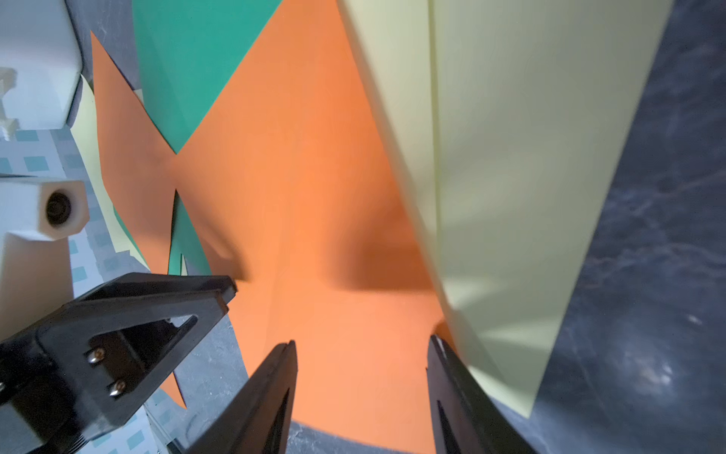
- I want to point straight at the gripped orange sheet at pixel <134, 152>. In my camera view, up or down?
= up
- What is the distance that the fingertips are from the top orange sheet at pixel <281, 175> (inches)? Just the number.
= 3.5
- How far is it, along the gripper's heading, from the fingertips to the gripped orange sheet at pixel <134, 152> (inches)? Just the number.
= 7.5
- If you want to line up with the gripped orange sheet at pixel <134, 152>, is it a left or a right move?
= left
